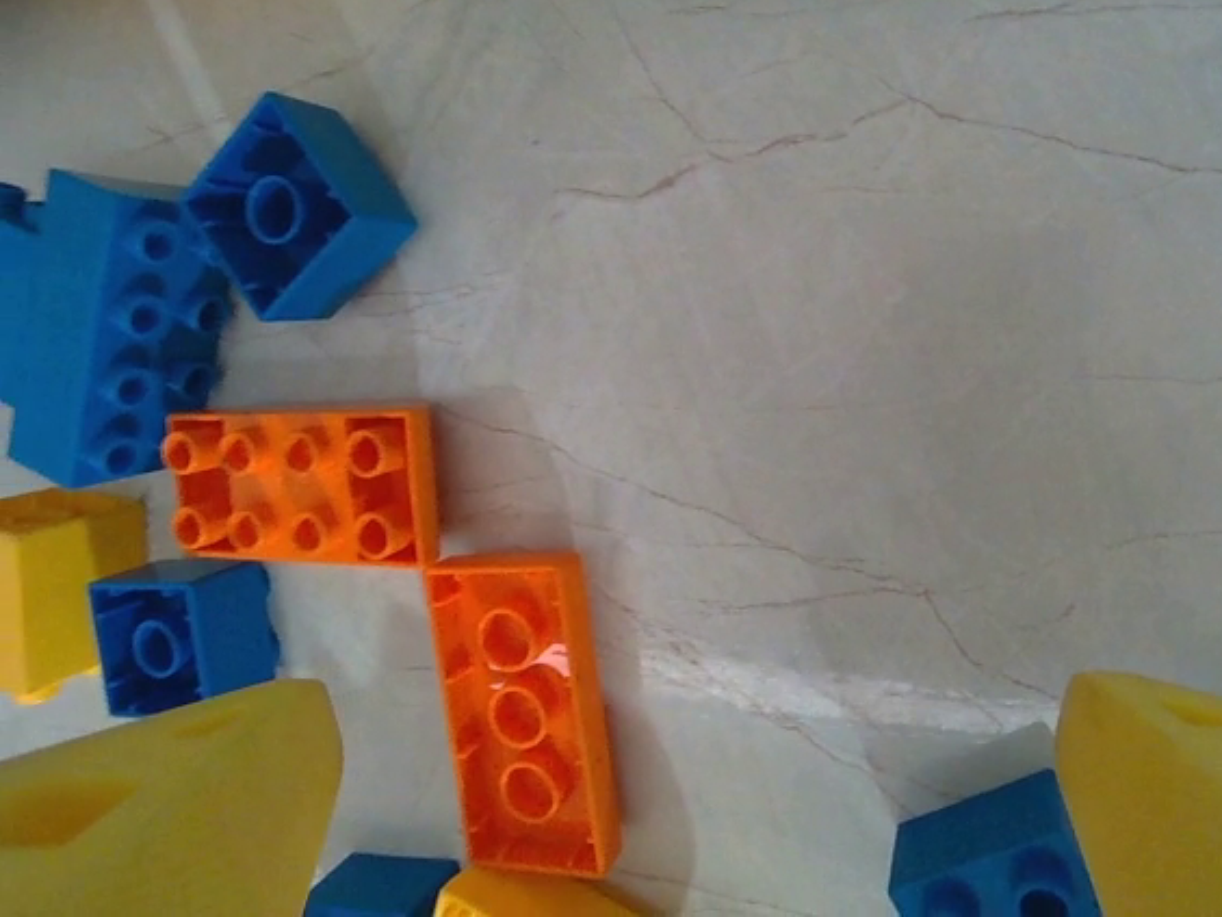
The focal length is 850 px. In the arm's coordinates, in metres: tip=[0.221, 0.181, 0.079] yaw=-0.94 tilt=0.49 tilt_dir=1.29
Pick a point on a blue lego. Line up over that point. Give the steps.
Blue lego: at (984, 874)
Where the gripper would land: (810, 559)
Gap right in the picture: about 0.031 m
Gap up in the picture: about -0.045 m
Picture right, in the arm's axes = (cos(yaw), sin(yaw)) = (cos(-0.94), sin(-0.94)) = (0.590, -0.808)
Picture up, in the arm's axes = (-sin(yaw), cos(yaw)) = (0.808, 0.590)
Move = gap right * picture right + gap up * picture up = 0.031 * (0.590, -0.808) + (-0.045) * (0.808, 0.590) = (-0.018, -0.052) m
Target = tip + move = (0.221, 0.181) + (-0.018, -0.052) = (0.203, 0.129) m
Length of the move = sqrt((-0.018)^2 + (-0.052)^2) = 0.055 m
Lined up to begin with (within 0.02 m)? 0.055 >= 0.02, so no
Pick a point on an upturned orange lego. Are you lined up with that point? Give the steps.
Upturned orange lego: at (523, 712)
Where the gripper would land: (810, 559)
Gap right in the picture: about -0.058 m
Gap up in the picture: about -0.035 m
Picture right, in the arm's axes = (cos(yaw), sin(yaw)) = (cos(-0.94), sin(-0.94)) = (0.590, -0.808)
Picture up, in the arm's axes = (-sin(yaw), cos(yaw)) = (0.808, 0.590)
Move = gap right * picture right + gap up * picture up = -0.058 * (0.590, -0.808) + (-0.035) * (0.808, 0.590) = (-0.062, 0.026) m
Target = tip + move = (0.221, 0.181) + (-0.062, 0.026) = (0.159, 0.207) m
Length of the move = sqrt((-0.062)^2 + 0.026^2) = 0.067 m
Lined up (within 0.02 m)? 0.067 >= 0.02, so no
